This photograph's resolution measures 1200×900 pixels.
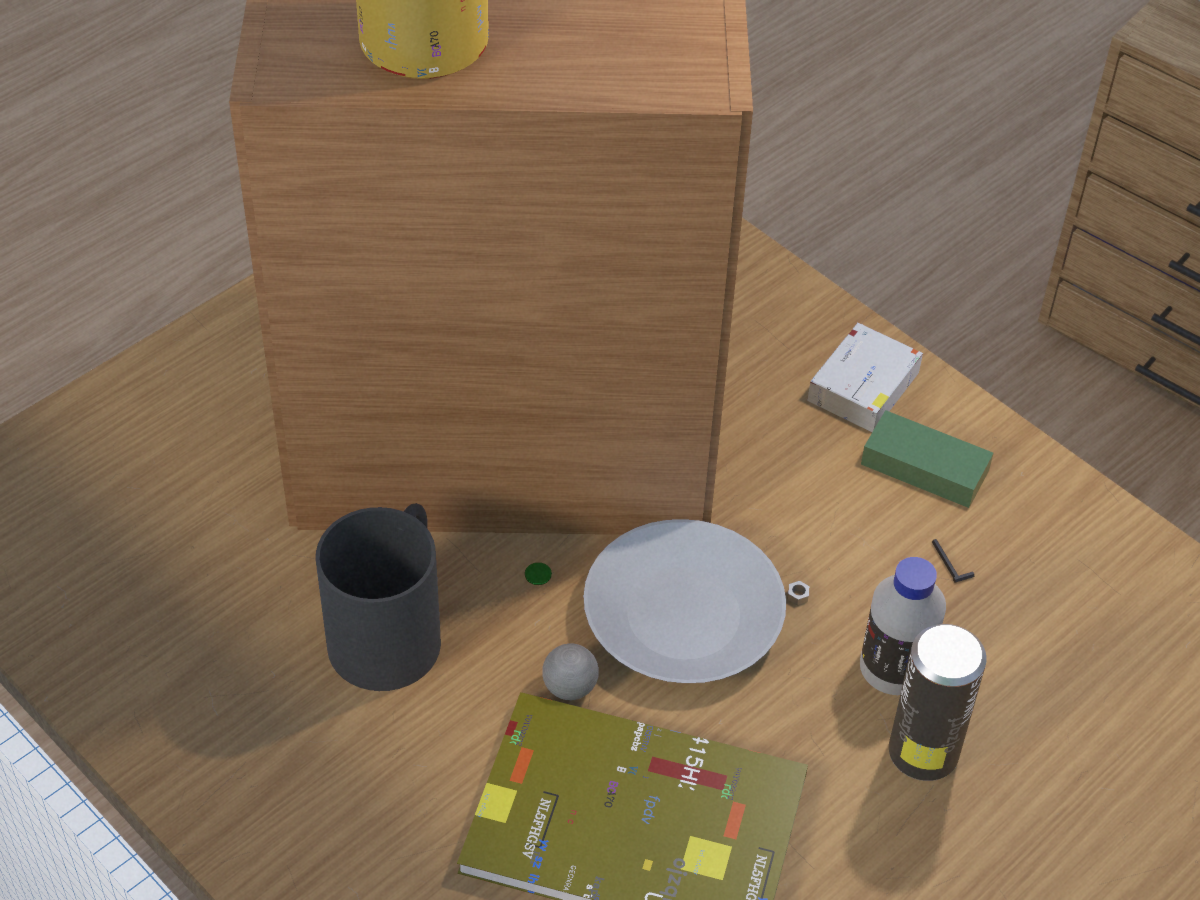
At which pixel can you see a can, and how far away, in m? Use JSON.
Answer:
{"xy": [936, 701], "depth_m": 1.495}

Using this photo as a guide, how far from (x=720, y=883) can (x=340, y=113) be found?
23.51 inches

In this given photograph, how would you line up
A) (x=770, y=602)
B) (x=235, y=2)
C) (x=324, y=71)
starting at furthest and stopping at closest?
(x=235, y=2) → (x=770, y=602) → (x=324, y=71)

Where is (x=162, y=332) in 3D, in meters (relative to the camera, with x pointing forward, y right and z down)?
(1.855, -0.383, -0.103)

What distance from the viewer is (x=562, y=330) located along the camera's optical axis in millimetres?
1539

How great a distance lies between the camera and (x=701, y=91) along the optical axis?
1398mm

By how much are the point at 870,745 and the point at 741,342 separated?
16.61 inches

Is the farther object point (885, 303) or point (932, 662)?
point (885, 303)

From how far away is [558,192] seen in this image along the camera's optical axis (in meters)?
1.435

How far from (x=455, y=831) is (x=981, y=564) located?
483 mm

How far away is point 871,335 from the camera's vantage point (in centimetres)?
183.6

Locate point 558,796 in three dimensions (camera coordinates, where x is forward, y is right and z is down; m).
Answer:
(1.545, -0.030, 0.253)

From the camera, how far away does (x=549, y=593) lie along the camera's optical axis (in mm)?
1682

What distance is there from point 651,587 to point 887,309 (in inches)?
62.75

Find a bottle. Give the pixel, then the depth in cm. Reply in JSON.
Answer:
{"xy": [899, 622], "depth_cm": 156.4}

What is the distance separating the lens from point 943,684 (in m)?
1.478

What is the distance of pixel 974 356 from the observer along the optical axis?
123.47 inches

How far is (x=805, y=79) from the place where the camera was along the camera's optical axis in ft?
11.601

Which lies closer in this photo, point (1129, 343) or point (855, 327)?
point (855, 327)
